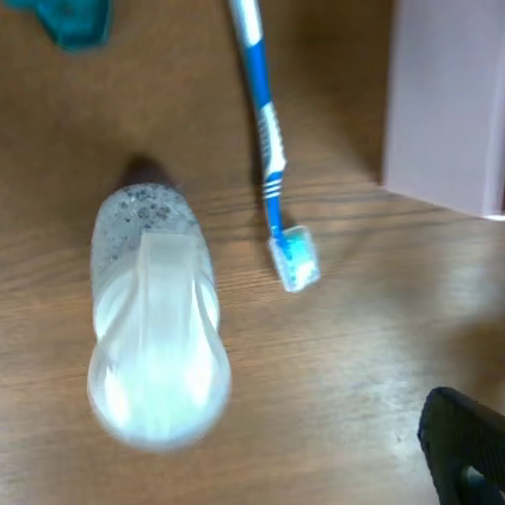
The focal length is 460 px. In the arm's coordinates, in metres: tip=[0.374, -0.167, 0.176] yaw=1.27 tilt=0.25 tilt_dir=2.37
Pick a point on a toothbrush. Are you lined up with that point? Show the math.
Toothbrush: at (268, 156)
Where the gripper would land: (197, 372)
Error right in the picture ≈ 0.053 m
Error up in the picture ≈ 0.050 m
Picture right, in the arm's axes = (cos(yaw), sin(yaw)) = (cos(1.27), sin(1.27)) = (0.296, 0.955)
Picture up, in the arm's axes = (-sin(yaw), cos(yaw)) = (-0.955, 0.296)
Move = error right * picture right + error up * picture up = 0.053 * (0.296, 0.955) + 0.050 * (-0.955, 0.296) = (-0.032, 0.065) m
Goal = tip + move = (0.374, -0.167) + (-0.032, 0.065) = (0.342, -0.102) m
Length of the move = sqrt((-0.032)^2 + 0.065^2) = 0.072 m
Lined up (within 0.02 m)? 0.072 >= 0.02, so no
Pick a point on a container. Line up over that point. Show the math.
Container: at (462, 112)
Where the gripper would land: (197, 372)
Error right in the picture ≈ 0.123 m
Error up in the picture ≈ 0.070 m
Picture right, in the arm's axes = (cos(yaw), sin(yaw)) = (cos(1.27), sin(1.27)) = (0.296, 0.955)
Picture up, in the arm's axes = (-sin(yaw), cos(yaw)) = (-0.955, 0.296)
Move = error right * picture right + error up * picture up = 0.123 * (0.296, 0.955) + 0.070 * (-0.955, 0.296) = (-0.030, 0.138) m
Goal = tip + move = (0.374, -0.167) + (-0.030, 0.138) = (0.344, -0.029) m
Length of the move = sqrt((-0.030)^2 + 0.138^2) = 0.141 m
Already lined up (within 0.02 m)? 0.141 >= 0.02, so no
